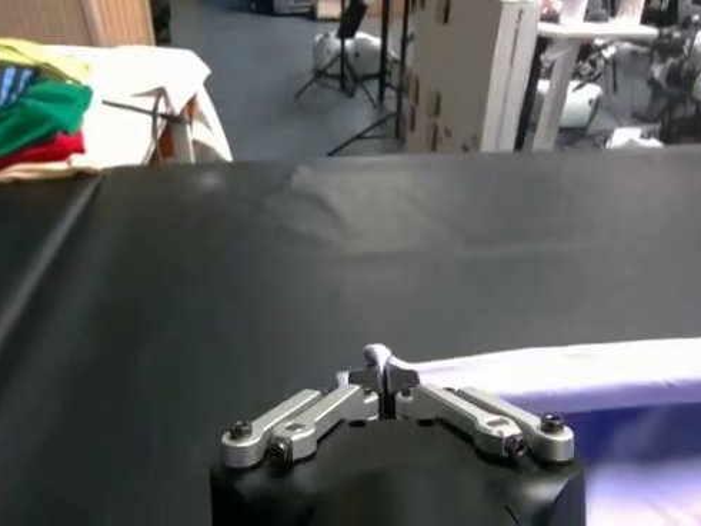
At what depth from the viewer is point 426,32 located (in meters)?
1.731

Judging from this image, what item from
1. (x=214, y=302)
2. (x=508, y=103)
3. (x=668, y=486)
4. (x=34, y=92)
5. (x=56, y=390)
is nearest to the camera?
(x=668, y=486)

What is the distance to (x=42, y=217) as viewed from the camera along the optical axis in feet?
1.553

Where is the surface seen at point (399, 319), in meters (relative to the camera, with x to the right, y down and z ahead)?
(0.037, 0.043, 0.359)

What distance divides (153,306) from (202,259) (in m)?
0.064

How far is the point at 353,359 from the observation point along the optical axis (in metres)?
0.328

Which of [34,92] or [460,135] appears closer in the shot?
[34,92]

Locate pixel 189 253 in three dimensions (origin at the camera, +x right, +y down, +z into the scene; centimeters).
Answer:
(-14.4, -0.8, 42.5)

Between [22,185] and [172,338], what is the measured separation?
32.5cm

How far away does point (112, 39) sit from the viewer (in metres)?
1.946

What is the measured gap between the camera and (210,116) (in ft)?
3.753

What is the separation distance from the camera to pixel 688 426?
0.279 meters

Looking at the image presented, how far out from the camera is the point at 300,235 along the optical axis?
1.458 ft

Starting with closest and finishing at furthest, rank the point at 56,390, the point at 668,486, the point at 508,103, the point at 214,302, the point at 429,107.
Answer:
1. the point at 668,486
2. the point at 56,390
3. the point at 214,302
4. the point at 508,103
5. the point at 429,107

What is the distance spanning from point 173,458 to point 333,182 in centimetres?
33.1

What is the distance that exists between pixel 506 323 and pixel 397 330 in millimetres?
83

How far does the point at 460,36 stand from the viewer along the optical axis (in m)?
1.455

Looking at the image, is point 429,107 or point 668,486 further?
point 429,107

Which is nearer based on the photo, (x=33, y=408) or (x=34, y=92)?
(x=33, y=408)

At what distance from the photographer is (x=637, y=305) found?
366mm

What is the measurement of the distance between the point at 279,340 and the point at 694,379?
0.837 ft

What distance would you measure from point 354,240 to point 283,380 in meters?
0.165

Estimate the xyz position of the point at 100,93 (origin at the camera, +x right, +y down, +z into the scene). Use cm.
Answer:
(-40.0, -27.1, 75.9)
